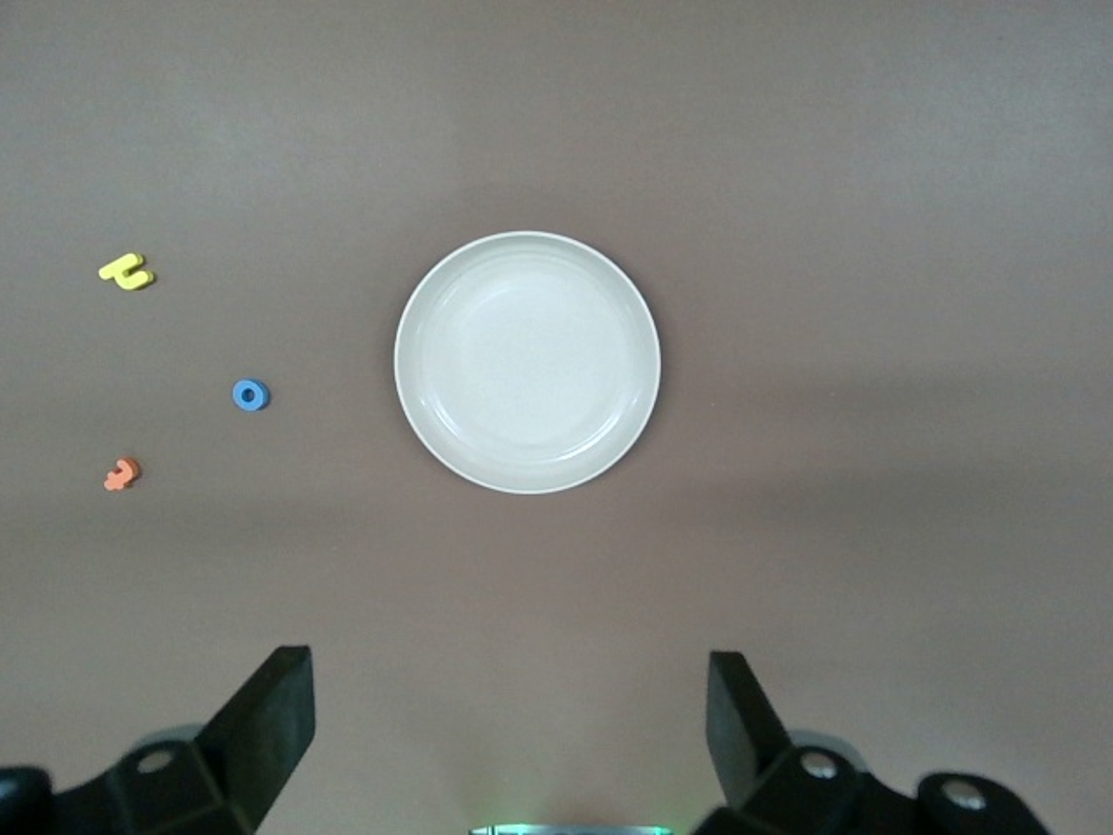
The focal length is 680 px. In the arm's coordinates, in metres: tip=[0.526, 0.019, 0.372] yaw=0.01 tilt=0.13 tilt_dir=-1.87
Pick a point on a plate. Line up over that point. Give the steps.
Plate: at (527, 348)
Where the gripper would land: (560, 384)
Offset right in the image ≈ -0.025 m
Offset up in the image ≈ 0.028 m
Image right, in the arm's axes = (cos(yaw), sin(yaw)) = (cos(0.01), sin(0.01)) = (1.000, 0.010)
Image up, in the arm's axes = (-sin(yaw), cos(yaw)) = (-0.010, 1.000)
Move = offset right × image right + offset up × image up = -0.025 × (1.000, 0.010) + 0.028 × (-0.010, 1.000) = (-0.025, 0.028) m
Target = tip + move = (0.526, 0.019) + (-0.025, 0.028) = (0.501, 0.047) m
Length of the move = √((-0.025)² + 0.028²) = 0.038 m
Already lined up (within 0.02 m)? 0.038 ≥ 0.02, so no
